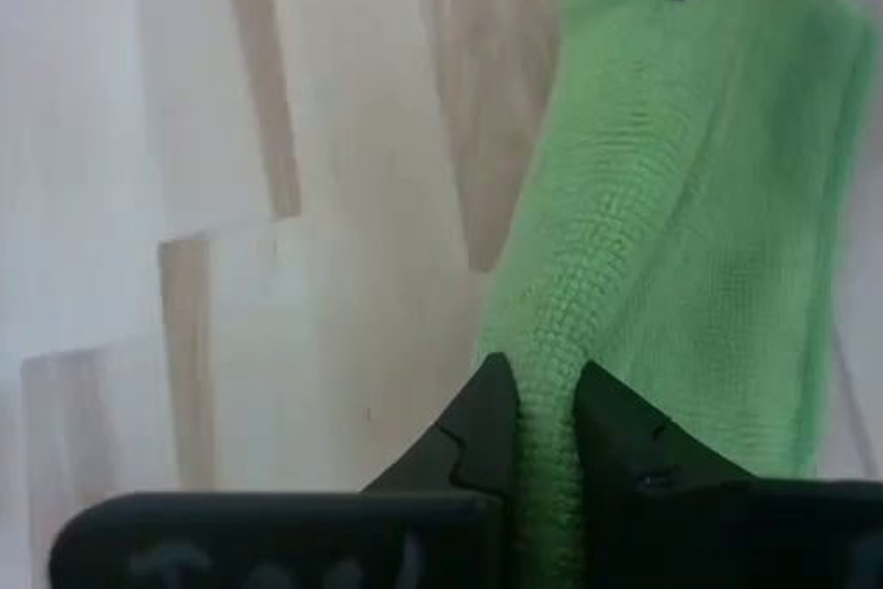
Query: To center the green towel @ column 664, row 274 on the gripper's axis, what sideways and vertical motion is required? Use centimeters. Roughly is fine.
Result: 4 to the right, 1 up
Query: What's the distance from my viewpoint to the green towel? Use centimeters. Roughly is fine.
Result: 14
